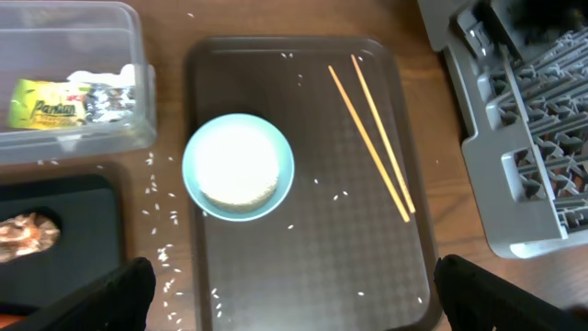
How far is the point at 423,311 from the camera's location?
376 mm

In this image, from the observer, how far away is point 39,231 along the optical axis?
0.30 meters

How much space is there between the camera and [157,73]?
0.38 meters

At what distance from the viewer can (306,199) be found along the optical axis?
0.38 metres

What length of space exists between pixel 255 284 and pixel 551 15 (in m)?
0.37

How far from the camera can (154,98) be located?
14.28 inches

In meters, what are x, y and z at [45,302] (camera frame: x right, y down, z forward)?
(-0.256, 0.139, 0.302)

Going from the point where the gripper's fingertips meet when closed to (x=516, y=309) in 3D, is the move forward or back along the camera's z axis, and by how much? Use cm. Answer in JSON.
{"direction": "back", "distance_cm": 3.2}

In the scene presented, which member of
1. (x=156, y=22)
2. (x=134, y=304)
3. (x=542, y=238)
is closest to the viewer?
(x=134, y=304)

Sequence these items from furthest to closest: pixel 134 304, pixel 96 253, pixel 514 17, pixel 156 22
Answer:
1. pixel 156 22
2. pixel 96 253
3. pixel 514 17
4. pixel 134 304

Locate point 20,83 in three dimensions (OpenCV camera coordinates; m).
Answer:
(-0.300, -0.089, 0.321)

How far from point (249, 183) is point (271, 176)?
2.7 cm

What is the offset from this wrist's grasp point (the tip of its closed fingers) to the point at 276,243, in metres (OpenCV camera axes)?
(-0.024, 0.060, 0.265)

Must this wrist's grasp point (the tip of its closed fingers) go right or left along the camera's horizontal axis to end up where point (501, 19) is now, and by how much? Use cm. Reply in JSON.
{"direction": "right", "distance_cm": 16.2}

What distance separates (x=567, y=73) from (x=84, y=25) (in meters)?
0.70

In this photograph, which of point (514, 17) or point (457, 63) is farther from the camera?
point (457, 63)

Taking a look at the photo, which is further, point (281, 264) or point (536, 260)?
point (536, 260)

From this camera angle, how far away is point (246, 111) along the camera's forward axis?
15.36 inches

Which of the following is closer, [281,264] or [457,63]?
[281,264]

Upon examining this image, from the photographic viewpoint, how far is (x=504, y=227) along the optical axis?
390 mm

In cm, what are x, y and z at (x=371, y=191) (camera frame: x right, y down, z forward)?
(10.0, 3.5, 39.8)

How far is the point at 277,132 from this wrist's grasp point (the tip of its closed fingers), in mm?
258

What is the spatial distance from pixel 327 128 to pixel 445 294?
1.074 feet

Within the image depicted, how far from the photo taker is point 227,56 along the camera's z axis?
1.318ft

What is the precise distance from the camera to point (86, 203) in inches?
12.96

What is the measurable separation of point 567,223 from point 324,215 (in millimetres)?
363

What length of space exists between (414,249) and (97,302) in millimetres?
388
